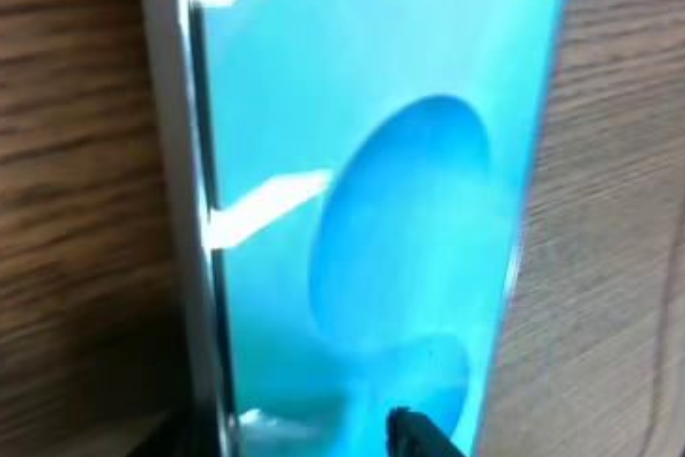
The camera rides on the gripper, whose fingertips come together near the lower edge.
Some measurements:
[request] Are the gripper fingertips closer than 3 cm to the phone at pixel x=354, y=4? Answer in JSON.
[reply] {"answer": false}
